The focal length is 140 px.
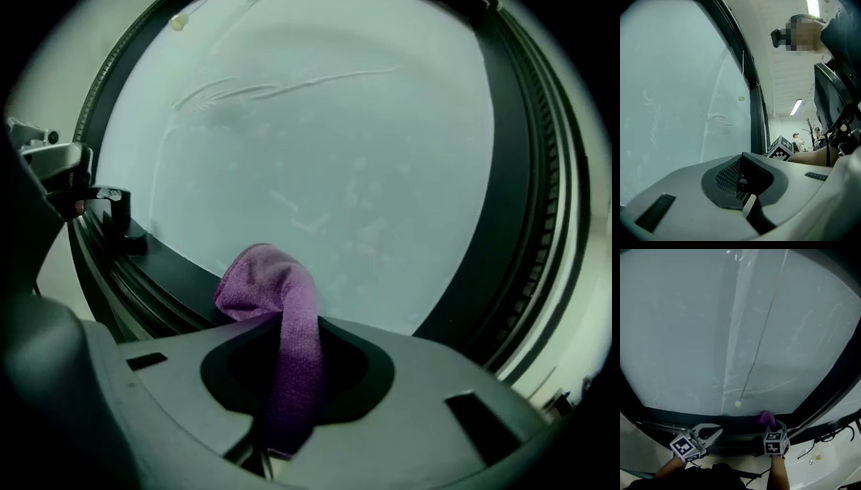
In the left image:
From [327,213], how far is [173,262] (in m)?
0.184

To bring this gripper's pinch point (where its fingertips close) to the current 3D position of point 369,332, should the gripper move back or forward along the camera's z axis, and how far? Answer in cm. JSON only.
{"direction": "back", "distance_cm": 3.2}

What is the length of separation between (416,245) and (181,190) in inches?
9.95

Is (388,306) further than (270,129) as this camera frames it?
Yes

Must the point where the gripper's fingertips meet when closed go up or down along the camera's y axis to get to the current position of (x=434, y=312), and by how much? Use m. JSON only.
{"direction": "down", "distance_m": 0.025}

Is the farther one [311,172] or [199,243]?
[199,243]

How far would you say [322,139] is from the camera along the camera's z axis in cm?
10.6

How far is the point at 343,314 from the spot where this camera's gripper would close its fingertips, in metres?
0.063

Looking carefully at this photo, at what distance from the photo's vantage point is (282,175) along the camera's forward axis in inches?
4.57

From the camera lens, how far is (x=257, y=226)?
0.422ft

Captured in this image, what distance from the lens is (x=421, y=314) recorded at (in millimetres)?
135

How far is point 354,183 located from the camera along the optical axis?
0.113 meters

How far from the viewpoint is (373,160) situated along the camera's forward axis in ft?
0.349

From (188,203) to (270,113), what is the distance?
0.124 m

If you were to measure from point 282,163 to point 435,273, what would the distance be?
18.9cm

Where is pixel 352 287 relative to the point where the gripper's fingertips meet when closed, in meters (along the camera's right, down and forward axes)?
(0.052, -0.010, 0.027)

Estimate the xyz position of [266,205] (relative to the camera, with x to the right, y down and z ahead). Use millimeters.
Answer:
(-35, -34, 123)

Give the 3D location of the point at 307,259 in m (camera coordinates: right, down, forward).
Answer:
(0.001, 0.015, 0.131)

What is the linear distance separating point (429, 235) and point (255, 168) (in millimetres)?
175

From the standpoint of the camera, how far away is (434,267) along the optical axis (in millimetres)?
123

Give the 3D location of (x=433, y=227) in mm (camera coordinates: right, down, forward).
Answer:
(124, -16, 114)

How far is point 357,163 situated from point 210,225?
0.495 ft

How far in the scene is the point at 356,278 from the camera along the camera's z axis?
5.17 inches

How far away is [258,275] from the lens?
11.4 centimetres
